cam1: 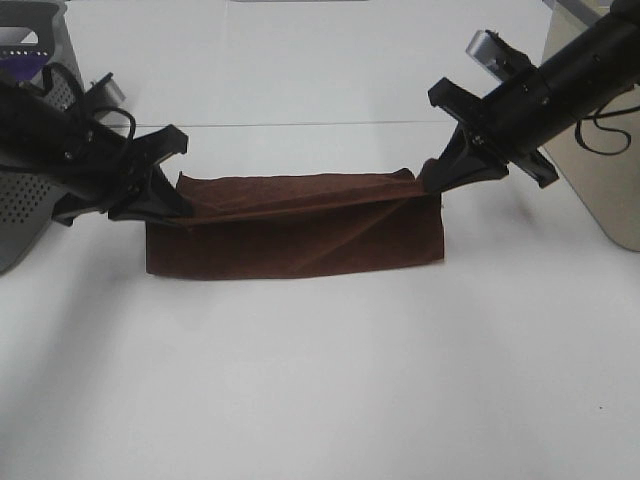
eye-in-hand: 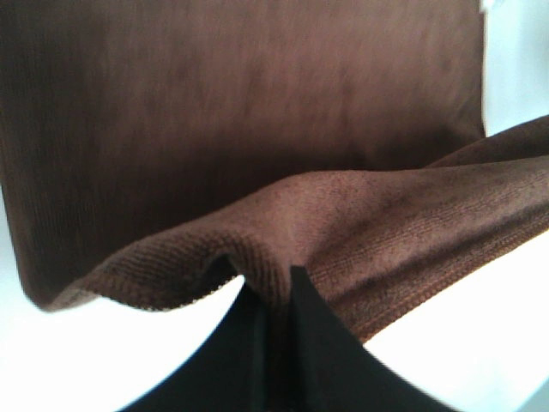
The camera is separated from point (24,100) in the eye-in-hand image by 15.5 centimeters.
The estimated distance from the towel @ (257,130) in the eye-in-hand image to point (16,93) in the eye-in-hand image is 10.2 centimeters.
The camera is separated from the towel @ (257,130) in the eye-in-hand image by 21.1 centimeters.
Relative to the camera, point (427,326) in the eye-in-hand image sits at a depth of 30.8 centimeters.
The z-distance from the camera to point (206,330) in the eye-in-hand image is 20.9 centimeters.
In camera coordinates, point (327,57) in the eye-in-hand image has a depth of 23.2 centimeters.
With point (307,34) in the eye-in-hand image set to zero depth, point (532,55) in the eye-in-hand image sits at 13.4 centimeters.
